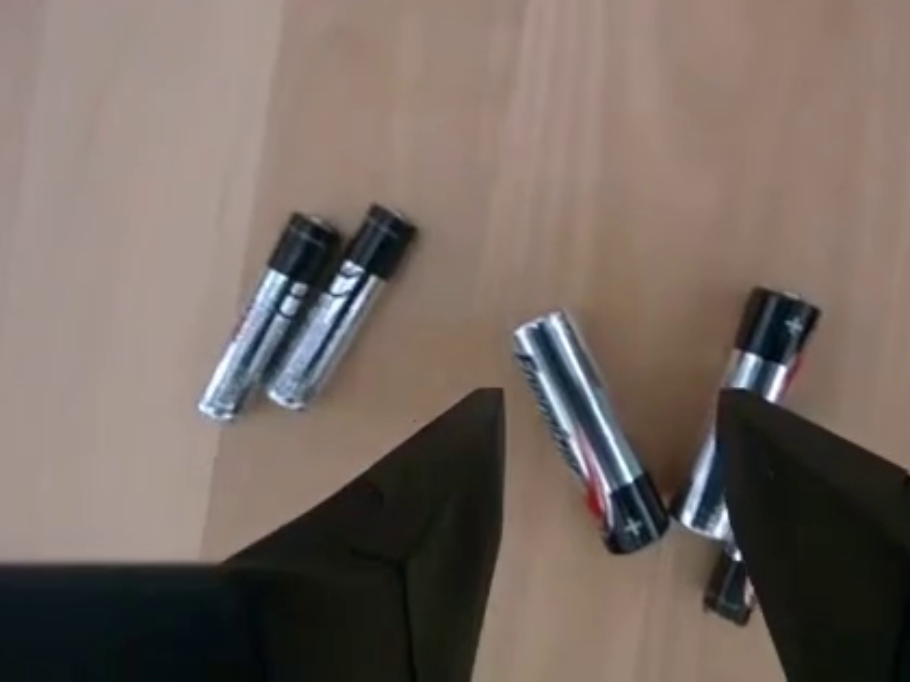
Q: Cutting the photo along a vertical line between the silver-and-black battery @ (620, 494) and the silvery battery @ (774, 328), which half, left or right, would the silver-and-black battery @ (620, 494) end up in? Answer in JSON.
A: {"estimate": "left"}
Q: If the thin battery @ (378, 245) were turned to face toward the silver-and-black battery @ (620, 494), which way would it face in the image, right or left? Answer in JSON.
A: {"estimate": "right"}
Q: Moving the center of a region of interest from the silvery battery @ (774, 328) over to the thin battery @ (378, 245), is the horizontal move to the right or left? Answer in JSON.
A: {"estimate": "left"}
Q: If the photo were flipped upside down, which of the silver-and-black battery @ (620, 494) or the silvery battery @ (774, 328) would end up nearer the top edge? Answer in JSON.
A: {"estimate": "the silver-and-black battery"}
